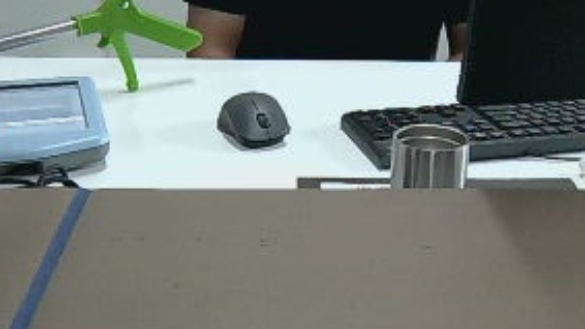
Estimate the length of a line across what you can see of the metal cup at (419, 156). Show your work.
Physical span ≈ 5.6 cm
Edge pixels: (391, 156), (468, 156)
Span in the image = 468 - 391 = 77 px
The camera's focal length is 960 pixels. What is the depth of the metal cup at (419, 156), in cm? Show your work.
Distance = focal length · physical span / span in the image = 960 · 5.6 / 77 = 69.8 cm
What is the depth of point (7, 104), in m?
1.020
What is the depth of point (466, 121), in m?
1.050
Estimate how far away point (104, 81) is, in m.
1.201
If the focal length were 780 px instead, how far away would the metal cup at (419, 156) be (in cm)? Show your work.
Distance = focal length · physical span / span in the image = 780 · 5.6 / 77 = 56.7 cm
